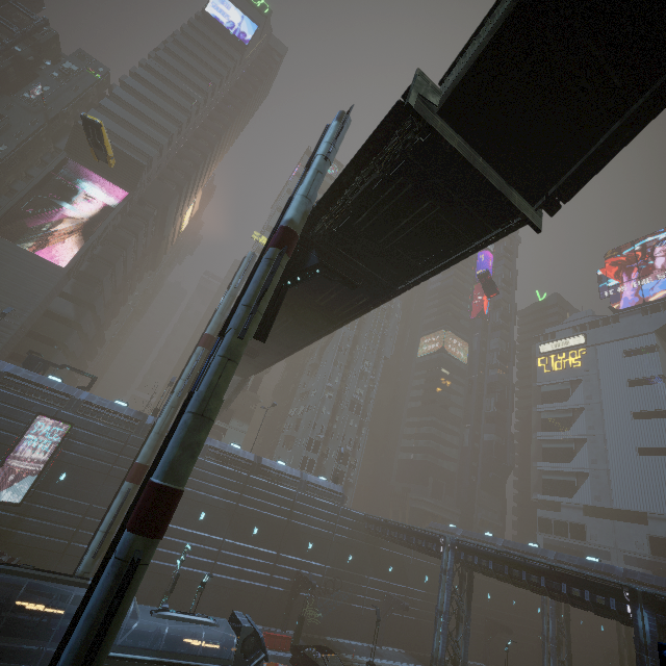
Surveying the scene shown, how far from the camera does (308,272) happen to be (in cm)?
1347

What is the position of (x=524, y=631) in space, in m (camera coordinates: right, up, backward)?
(27.78, -43.14, -48.19)

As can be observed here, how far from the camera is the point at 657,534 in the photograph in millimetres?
47656

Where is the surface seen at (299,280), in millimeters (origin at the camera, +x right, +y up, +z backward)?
(-1333, 2071, -13125)

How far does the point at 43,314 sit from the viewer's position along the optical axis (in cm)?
4172

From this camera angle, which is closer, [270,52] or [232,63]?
[232,63]

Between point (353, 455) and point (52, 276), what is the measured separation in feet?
168

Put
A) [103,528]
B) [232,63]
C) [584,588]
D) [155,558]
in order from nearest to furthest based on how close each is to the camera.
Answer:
[103,528] < [584,588] < [155,558] < [232,63]

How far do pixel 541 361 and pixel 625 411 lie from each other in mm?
19346

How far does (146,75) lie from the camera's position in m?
51.3

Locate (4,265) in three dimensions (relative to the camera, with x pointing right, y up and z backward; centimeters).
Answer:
(-3780, 773, -3834)

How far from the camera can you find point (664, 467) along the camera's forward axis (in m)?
50.3

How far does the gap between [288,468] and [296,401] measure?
28166 mm

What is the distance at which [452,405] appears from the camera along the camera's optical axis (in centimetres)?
7544

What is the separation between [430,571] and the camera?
142 ft

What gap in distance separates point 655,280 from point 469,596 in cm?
6881

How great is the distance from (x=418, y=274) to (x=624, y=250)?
274 ft

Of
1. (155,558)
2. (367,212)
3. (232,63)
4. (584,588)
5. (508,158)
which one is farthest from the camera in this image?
(232,63)

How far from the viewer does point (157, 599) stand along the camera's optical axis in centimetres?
2862

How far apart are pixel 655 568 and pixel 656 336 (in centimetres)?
3713

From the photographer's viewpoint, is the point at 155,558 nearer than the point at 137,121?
Yes

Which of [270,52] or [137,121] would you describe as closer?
[137,121]

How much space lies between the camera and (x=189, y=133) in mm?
58375
